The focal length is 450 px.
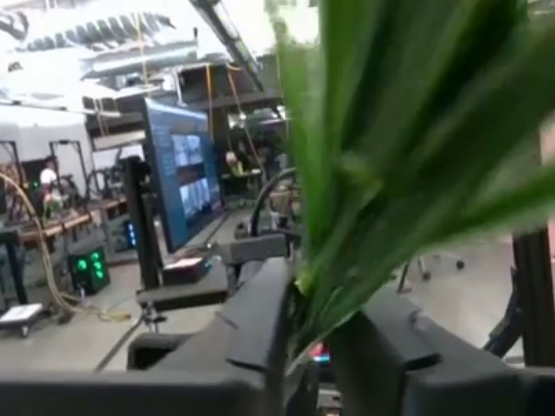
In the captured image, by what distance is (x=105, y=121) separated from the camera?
5.33 metres

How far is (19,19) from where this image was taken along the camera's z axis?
405.2 cm

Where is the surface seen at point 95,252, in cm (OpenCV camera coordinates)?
(-212.1, 52.3, 513.7)

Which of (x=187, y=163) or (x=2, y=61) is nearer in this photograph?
(x=187, y=163)

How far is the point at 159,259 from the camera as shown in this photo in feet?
4.46

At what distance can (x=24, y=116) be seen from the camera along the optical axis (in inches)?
199.36

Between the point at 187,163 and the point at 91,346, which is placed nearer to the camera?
the point at 187,163

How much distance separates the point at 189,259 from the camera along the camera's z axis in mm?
1404

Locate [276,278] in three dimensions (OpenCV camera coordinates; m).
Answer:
(0.000, 0.015, 0.092)

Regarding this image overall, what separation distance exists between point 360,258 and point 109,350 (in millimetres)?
3696

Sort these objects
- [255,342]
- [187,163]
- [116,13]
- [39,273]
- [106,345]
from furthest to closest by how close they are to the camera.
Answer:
[39,273], [116,13], [106,345], [187,163], [255,342]

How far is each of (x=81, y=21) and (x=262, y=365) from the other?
4826 mm

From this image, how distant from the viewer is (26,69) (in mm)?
4895

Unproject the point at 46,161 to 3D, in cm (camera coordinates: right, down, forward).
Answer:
(-259.7, -51.6, 491.7)

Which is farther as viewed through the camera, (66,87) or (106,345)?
(66,87)

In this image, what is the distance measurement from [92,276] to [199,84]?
2510mm

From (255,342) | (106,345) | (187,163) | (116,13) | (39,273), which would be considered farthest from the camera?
(39,273)

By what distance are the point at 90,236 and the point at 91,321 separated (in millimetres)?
1640

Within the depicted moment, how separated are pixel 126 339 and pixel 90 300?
1355mm

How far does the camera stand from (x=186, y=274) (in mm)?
1335

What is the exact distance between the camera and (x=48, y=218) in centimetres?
473.0

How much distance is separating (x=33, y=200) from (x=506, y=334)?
4934 millimetres

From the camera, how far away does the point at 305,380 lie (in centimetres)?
28.5
